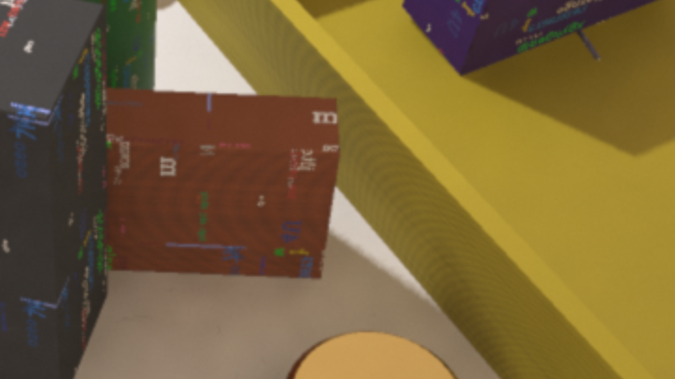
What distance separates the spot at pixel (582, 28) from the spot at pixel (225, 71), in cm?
Best guess: 22.8 cm.

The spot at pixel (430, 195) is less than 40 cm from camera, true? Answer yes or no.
No.

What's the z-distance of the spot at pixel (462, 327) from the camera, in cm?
71.7 cm from the camera.

